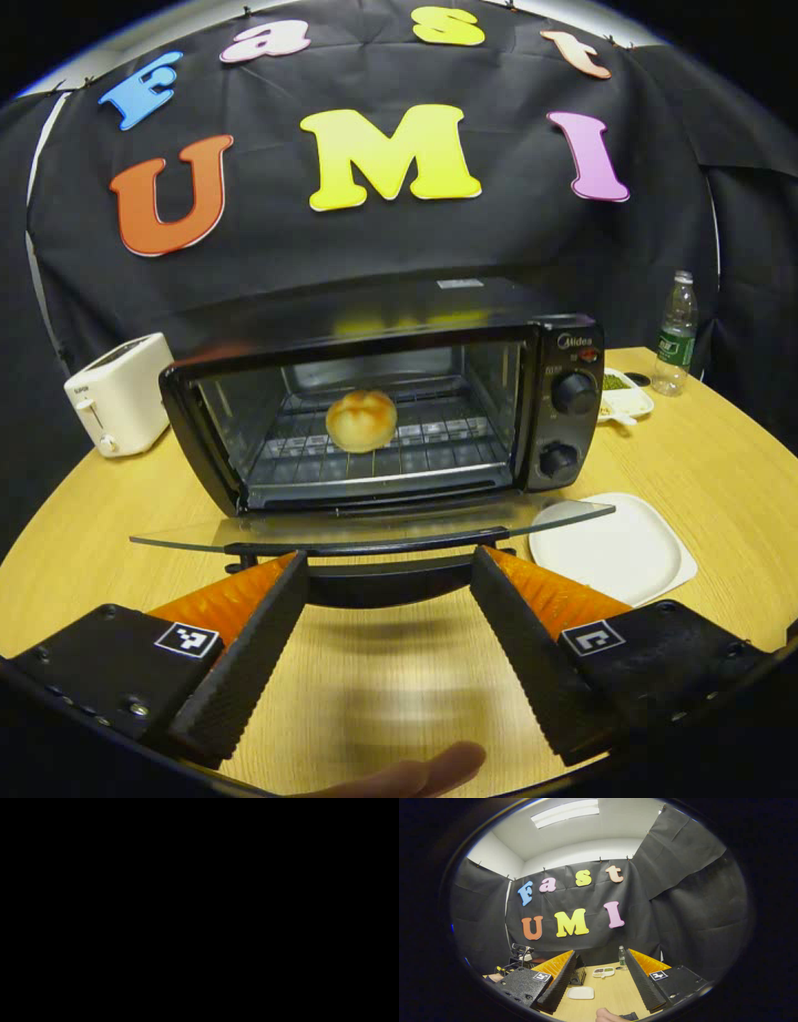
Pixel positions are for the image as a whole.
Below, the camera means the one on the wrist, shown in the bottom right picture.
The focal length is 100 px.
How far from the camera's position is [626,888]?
1099mm

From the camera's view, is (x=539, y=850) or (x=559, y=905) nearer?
(x=559, y=905)

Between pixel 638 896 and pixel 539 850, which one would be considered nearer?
pixel 638 896

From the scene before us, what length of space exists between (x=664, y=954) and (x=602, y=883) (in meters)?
1.14

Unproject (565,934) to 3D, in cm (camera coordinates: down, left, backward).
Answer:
(27.2, 34.7, -96.7)

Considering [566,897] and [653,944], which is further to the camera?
[566,897]

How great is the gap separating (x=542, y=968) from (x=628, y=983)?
532mm

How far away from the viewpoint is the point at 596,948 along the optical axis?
3.034ft

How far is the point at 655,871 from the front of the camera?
0.79 m

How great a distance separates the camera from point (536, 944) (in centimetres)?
90.7

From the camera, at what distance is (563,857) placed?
1.70m

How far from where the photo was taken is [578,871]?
3.961 feet

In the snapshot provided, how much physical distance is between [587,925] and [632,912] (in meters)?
0.51

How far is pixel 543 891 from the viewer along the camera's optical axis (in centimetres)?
108.6

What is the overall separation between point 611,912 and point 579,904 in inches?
14.26

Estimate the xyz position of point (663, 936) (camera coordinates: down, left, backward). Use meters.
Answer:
(0.286, -0.635, -0.813)

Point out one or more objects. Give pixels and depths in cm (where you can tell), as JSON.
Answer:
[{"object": "empty white plate", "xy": [580, 992]}, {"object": "oven", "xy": [580, 975], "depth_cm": 45.7}, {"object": "water bottle", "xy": [622, 958]}, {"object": "small snack tray", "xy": [603, 972], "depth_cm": 59.1}]

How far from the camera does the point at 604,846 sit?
1.78 meters
